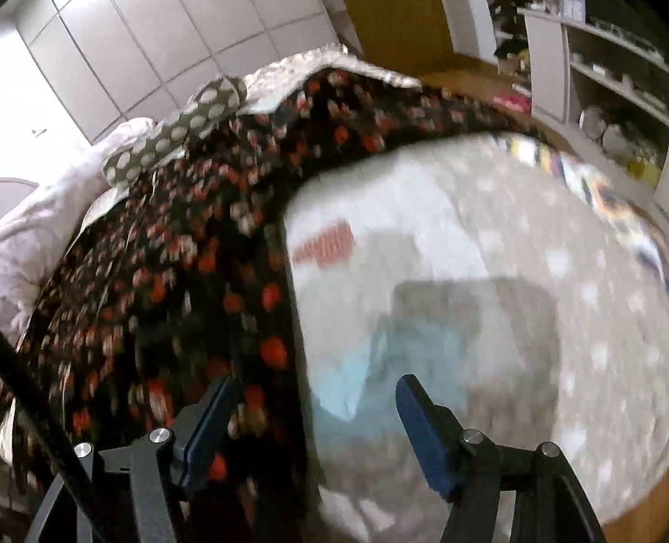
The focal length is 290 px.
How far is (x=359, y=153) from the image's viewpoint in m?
0.253

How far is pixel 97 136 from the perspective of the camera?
160.3cm

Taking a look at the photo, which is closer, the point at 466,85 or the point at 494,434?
the point at 494,434

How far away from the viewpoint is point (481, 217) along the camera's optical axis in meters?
0.169

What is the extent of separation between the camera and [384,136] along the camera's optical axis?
0.251 m

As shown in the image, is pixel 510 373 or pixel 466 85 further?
pixel 466 85

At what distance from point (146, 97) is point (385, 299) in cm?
245.9

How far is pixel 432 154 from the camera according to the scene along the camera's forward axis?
234mm

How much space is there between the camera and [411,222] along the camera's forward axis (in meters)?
0.184

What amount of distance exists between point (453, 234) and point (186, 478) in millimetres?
176

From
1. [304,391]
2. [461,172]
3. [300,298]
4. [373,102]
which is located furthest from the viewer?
[373,102]

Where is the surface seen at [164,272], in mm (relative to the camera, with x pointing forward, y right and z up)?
(235, -157, 3)

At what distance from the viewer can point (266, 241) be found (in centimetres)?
21.8

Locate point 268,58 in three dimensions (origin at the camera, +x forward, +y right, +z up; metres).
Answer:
(1.643, -0.442, 1.583)

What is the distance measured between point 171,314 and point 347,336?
14.3cm

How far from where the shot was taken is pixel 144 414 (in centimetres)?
14.7

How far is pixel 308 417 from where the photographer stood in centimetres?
12.8

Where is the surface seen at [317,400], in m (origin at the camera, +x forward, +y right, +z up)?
(0.131, -0.008, -0.063)

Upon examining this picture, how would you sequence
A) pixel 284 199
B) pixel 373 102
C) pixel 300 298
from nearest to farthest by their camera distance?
pixel 300 298 < pixel 284 199 < pixel 373 102

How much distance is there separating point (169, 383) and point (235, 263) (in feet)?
0.332

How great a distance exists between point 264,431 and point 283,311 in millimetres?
72

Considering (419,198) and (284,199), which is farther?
(284,199)

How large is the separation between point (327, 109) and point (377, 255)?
0.686ft
